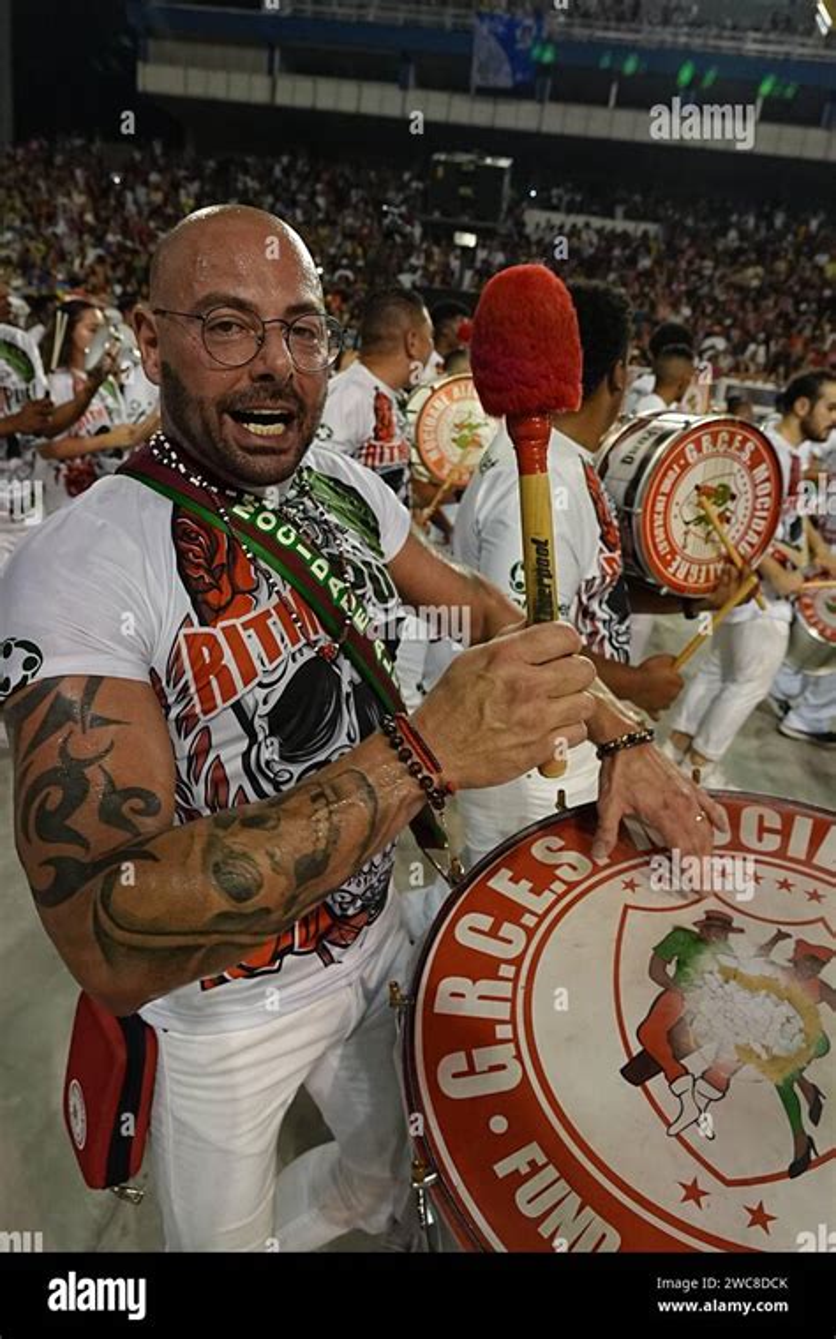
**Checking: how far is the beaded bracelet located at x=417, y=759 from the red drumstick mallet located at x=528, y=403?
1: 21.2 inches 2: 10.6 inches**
2

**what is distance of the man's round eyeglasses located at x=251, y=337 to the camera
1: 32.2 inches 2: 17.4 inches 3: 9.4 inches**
1

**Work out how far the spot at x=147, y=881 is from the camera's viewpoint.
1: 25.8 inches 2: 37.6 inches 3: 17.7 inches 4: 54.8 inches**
1

